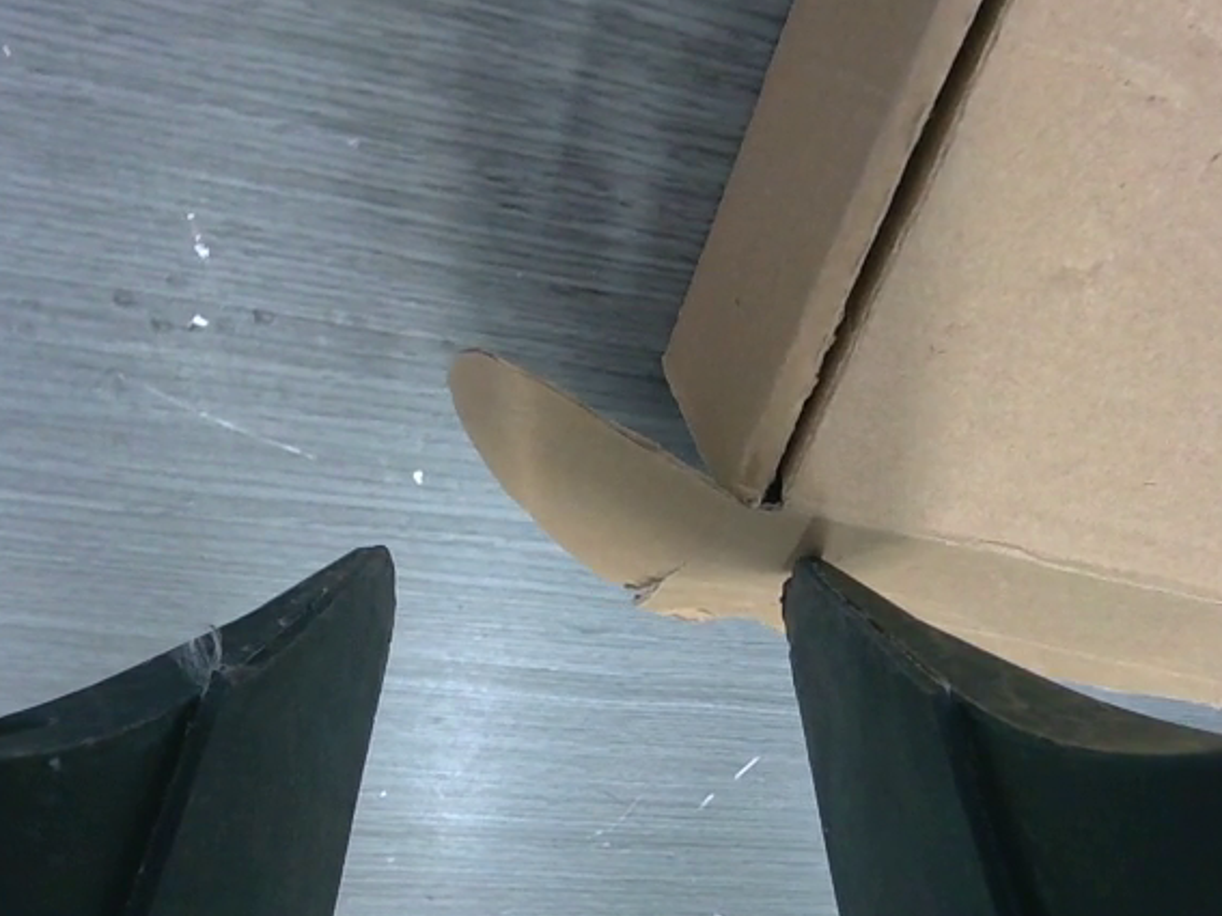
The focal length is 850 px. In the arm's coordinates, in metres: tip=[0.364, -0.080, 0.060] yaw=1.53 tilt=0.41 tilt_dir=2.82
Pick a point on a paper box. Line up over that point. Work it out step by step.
Paper box: at (973, 358)
Spot straight below the gripper: (581, 561)
Gap right in the picture ≈ 0.054 m
Gap up in the picture ≈ 0.043 m
Picture right, in the arm's axes = (cos(yaw), sin(yaw)) = (cos(1.53), sin(1.53)) = (0.041, 0.999)
Picture up, in the arm's axes = (-sin(yaw), cos(yaw)) = (-0.999, 0.041)
Move = gap right * picture right + gap up * picture up = 0.054 * (0.041, 0.999) + 0.043 * (-0.999, 0.041) = (-0.041, 0.056) m
Goal = tip + move = (0.364, -0.080) + (-0.041, 0.056) = (0.323, -0.024) m
Length of the move = sqrt((-0.041)^2 + 0.056^2) = 0.069 m
Already lined up (within 0.02 m)? 0.069 >= 0.02, so no
